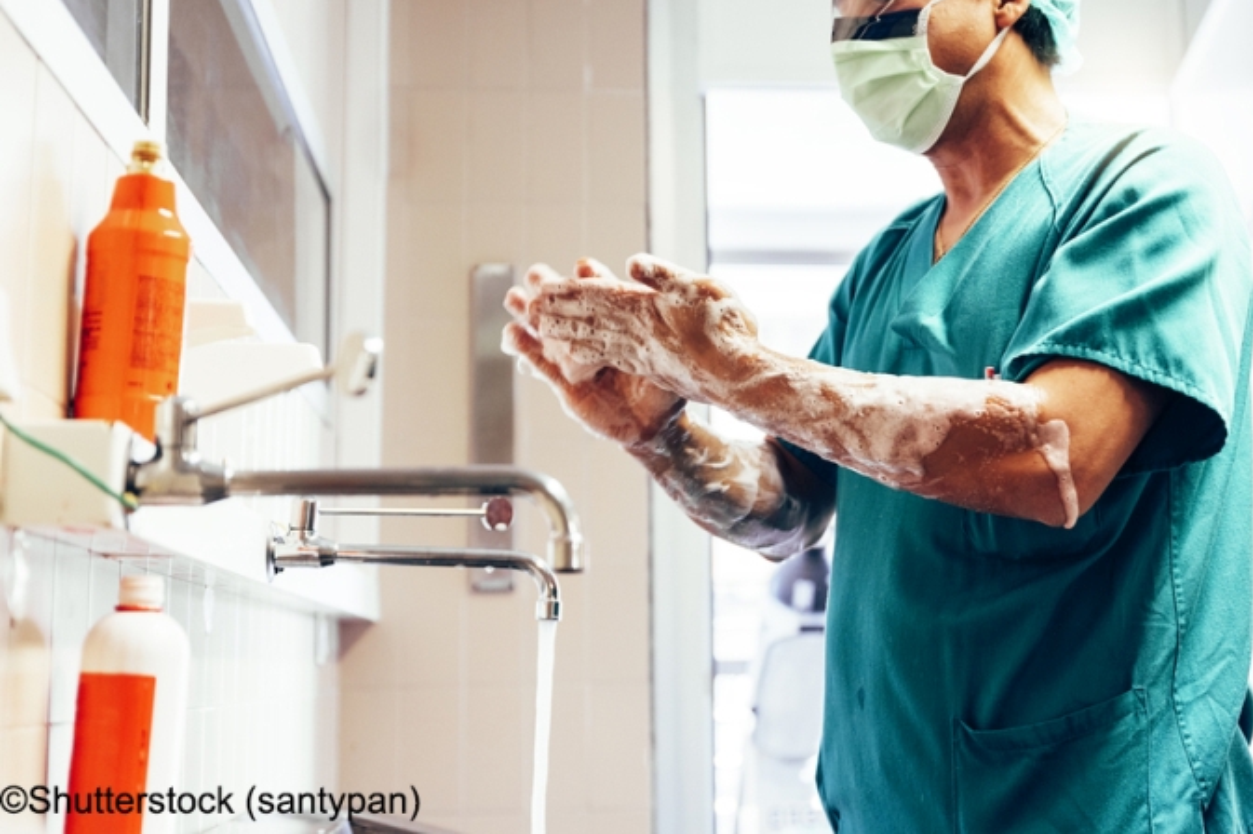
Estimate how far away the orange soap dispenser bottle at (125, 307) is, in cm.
88.7
